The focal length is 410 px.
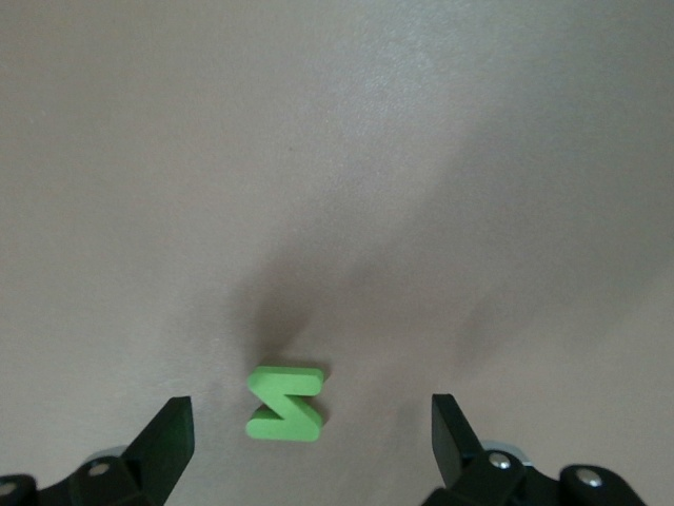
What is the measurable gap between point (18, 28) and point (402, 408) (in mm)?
230

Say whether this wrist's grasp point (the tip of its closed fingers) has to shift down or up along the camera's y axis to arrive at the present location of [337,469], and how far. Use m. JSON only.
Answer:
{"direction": "down", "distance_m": 0.037}

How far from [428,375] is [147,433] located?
0.364ft

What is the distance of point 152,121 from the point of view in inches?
6.75

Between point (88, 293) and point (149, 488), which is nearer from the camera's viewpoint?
point (149, 488)

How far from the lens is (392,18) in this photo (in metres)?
0.164

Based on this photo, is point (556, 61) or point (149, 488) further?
point (556, 61)

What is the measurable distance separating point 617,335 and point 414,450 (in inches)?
3.96

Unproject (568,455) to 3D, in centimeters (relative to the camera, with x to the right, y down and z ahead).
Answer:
(10.1, 8.9, 17.8)

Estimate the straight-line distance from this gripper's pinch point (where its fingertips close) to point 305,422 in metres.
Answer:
0.015

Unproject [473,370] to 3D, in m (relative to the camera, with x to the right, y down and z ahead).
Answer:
(0.058, 0.050, 0.176)

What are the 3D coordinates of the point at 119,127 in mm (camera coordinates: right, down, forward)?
(-94, -54, 172)

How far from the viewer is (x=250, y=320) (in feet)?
0.583

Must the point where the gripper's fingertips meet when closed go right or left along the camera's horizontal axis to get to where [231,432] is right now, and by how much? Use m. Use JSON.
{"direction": "left", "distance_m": 0.038}

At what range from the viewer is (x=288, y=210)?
173 mm

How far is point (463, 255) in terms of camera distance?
0.172 m

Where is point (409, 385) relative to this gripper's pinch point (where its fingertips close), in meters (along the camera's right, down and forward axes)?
(0.041, -0.003, 0.014)

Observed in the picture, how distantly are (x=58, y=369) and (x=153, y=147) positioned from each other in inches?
4.32

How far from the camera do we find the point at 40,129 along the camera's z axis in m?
0.174

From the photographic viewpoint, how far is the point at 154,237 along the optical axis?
17.6cm

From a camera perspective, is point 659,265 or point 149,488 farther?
point 659,265

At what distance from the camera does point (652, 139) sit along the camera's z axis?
0.165 m

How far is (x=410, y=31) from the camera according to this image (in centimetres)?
16.5

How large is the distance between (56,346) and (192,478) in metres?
0.086

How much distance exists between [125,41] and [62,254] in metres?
0.095
